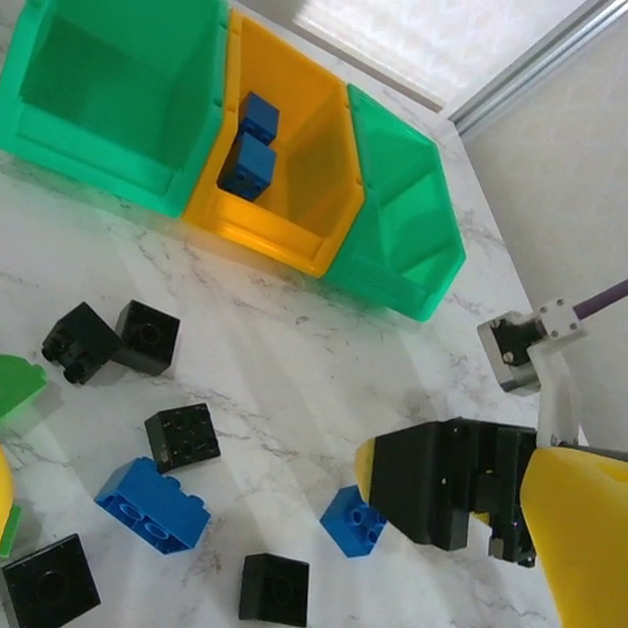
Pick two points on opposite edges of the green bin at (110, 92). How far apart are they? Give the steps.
True span ≈ 12.0 cm
Edges: (10, 50), (221, 115)
Span in the image = √((221 - 10)² + (115 - 50)²) = 221 px
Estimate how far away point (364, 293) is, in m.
0.414
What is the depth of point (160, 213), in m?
0.364
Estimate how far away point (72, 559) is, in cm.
21.8
